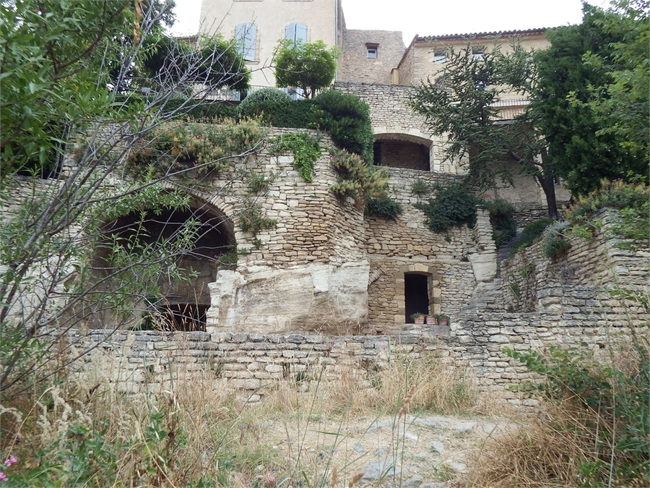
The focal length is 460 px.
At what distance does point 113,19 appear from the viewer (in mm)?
2646

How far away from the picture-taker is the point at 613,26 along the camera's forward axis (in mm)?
5910

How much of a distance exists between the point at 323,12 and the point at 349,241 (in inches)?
525

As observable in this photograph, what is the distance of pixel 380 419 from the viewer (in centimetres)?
446

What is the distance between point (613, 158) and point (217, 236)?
948cm

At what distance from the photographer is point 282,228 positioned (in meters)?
9.60

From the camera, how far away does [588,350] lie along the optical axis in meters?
4.14

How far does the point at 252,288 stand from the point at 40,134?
681 cm

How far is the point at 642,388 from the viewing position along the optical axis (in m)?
2.82

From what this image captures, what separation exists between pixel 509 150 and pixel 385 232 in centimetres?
424

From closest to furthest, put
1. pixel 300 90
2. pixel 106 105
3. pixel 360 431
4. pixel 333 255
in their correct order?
pixel 106 105 < pixel 360 431 < pixel 333 255 < pixel 300 90

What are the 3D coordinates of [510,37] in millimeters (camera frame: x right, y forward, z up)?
(7689, 19062, 8510)

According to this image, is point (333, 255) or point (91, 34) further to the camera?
point (333, 255)

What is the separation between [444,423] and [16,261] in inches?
147

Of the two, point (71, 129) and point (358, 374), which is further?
point (358, 374)

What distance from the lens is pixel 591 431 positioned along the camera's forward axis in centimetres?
296

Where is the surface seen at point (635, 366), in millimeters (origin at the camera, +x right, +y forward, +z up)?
(2111, 3131, -829)

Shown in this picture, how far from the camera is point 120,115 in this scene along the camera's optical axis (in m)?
2.80

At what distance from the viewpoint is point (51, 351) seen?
3449mm

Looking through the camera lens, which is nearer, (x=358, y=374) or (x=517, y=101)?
(x=358, y=374)

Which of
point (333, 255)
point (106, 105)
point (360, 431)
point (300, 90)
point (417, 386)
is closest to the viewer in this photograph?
point (106, 105)

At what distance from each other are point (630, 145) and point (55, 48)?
555 centimetres

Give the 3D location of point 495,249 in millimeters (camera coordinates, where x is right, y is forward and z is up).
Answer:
(4535, 12242, -134)
